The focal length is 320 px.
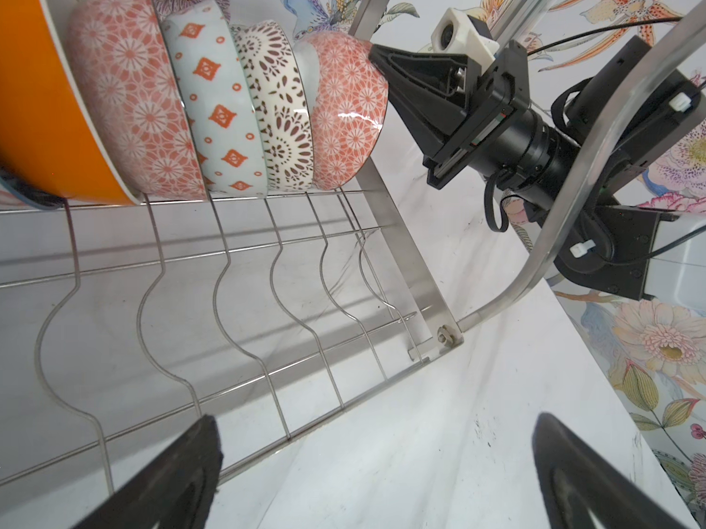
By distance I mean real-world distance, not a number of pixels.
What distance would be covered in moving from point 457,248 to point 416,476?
0.25 meters

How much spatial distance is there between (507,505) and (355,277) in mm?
233

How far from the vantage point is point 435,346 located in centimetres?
27.5

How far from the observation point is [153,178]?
18.5 cm

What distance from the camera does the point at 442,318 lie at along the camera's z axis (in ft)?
0.85

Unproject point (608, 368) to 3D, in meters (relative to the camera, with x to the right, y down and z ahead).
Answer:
(0.419, 0.159, 0.495)

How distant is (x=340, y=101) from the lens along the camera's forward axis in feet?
0.69

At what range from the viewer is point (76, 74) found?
0.512 ft

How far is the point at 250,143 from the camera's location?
0.19 meters

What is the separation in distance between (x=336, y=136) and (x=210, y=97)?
7.8 centimetres

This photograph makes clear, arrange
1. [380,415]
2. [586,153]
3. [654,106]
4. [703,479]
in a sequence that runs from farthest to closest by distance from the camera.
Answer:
1. [703,479]
2. [380,415]
3. [654,106]
4. [586,153]

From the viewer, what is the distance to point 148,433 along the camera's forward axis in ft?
0.66

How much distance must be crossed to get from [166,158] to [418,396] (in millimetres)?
254

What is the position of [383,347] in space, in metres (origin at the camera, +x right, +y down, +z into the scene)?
(0.030, 0.070, 0.296)

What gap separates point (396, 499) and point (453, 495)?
0.06 metres

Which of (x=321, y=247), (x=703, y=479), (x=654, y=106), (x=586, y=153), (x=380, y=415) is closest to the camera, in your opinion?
(x=586, y=153)

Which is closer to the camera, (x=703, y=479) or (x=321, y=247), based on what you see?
(x=321, y=247)

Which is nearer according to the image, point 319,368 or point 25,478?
point 25,478

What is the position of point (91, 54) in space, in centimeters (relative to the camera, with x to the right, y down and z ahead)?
(-11.9, -9.1, 15.4)

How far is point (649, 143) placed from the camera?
19.4cm

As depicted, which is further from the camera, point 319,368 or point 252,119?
point 319,368

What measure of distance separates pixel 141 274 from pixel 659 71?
319mm

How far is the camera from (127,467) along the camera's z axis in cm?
19.1
